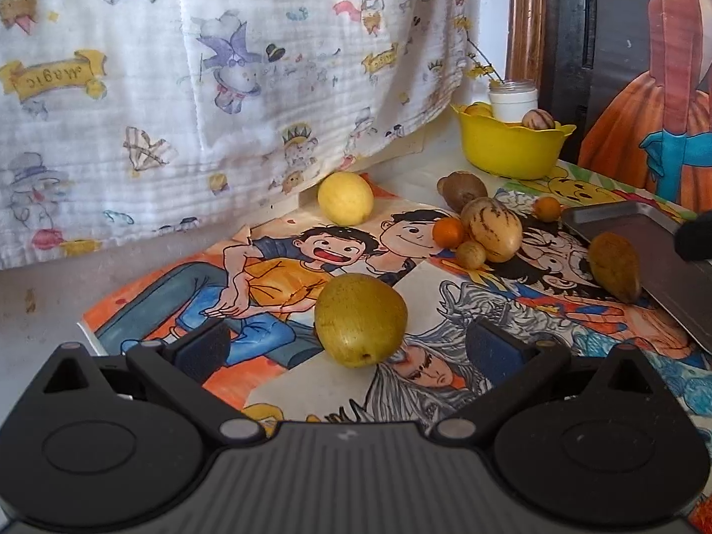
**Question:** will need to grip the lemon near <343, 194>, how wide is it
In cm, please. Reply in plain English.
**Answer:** 6 centimeters, roughly.

